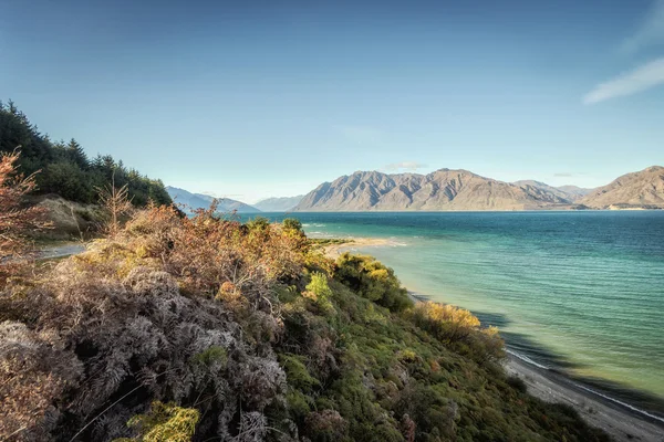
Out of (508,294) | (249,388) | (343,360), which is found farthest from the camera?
(508,294)

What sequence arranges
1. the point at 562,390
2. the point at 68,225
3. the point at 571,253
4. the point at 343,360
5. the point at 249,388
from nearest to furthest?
the point at 249,388
the point at 343,360
the point at 562,390
the point at 68,225
the point at 571,253

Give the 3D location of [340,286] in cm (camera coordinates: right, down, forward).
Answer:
(50, 393, 1770)

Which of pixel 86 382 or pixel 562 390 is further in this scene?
pixel 562 390

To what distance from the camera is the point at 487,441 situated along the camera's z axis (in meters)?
8.28

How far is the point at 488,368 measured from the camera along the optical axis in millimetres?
15609

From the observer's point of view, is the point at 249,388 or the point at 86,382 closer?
the point at 86,382

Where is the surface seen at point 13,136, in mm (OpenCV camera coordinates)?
(-35595, -9471, 33156)

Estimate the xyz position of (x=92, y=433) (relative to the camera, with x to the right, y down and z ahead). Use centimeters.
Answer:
(-288, 256, 357)

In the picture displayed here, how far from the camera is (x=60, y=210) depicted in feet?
83.8

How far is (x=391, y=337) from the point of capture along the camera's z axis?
13.1 meters

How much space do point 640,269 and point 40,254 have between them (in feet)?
211

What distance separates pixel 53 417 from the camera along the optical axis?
3275mm

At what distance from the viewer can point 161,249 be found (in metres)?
7.25

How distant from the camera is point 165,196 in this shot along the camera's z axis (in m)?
64.9

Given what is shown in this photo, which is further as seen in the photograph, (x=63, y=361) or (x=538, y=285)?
(x=538, y=285)

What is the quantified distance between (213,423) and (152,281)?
99.4 inches

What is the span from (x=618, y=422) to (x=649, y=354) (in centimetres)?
969

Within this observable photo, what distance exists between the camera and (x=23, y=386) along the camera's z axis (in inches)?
122

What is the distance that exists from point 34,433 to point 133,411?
3.22 feet

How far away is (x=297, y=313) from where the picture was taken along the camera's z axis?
7.31 m

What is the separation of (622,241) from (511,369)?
3484 inches

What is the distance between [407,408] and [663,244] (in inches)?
3766
